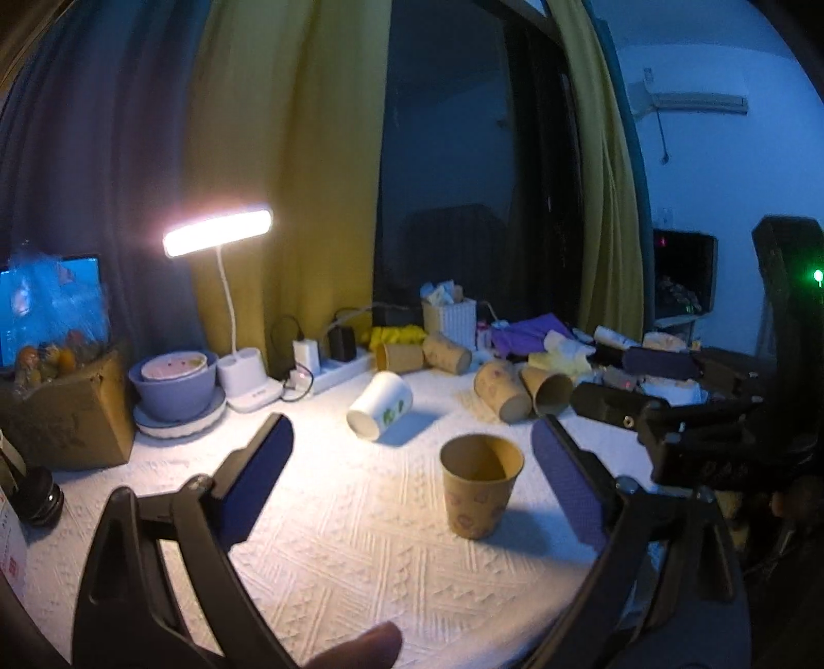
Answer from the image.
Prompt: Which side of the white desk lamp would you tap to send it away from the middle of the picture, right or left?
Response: right

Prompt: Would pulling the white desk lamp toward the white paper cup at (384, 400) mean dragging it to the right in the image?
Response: yes

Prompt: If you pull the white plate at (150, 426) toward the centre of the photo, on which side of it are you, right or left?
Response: right

